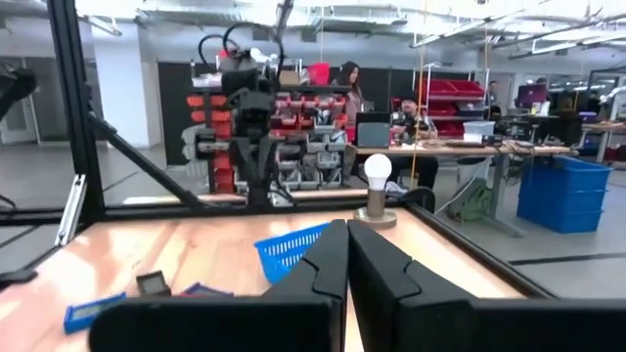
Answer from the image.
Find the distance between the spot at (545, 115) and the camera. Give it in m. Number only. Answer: 3.62
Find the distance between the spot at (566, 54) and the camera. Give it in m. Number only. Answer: 4.49
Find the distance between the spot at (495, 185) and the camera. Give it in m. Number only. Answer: 2.70
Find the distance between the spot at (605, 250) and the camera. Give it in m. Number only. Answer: 2.23
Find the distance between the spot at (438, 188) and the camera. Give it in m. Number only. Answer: 3.39
